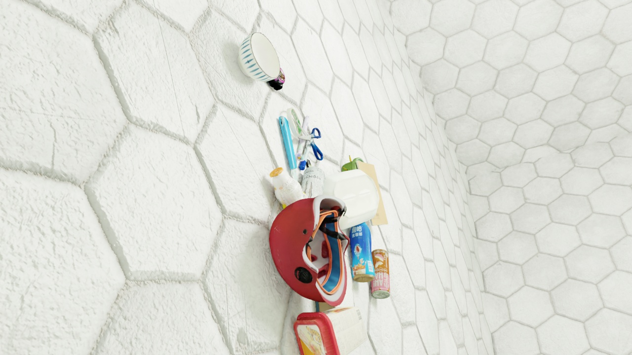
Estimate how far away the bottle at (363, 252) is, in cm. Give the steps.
Edges: (358, 224), (364, 282)
Physical size ≈ 17.1 cm
Apparent size = √((364 − 358)² + (282 − 224)²) = 58 px
Focal length ≈ 450 px
Distance from the camera = focal length × physical size / apparent size = 450 × 17.1 / 58 = 132.7 cm
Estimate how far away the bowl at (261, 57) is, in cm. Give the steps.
Edges: (259, 32), (259, 81)
Physical size ≈ 11.7 cm
Apparent size = 81 − 32 = 49 px
Distance from the camera = focal length × physical size / apparent size = 450 × 11.7 / 49 = 107.4 cm
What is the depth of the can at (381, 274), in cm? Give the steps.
Edges: (380, 249), (380, 299)
Physical size ≈ 15.4 cm
Apparent size = 299 − 249 = 50 px
Distance from the camera = focal length × physical size / apparent size = 450 × 15.4 / 50 = 138.6 cm
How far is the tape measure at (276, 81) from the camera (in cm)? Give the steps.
Edges: (282, 70), (268, 85)
Physical size ≈ 5.3 cm
Apparent size = √((282 − 268)² + (85 − 70)²) = 21 px
Distance from the camera = focal length × physical size / apparent size = 450 × 5.3 / 21 = 113.6 cm
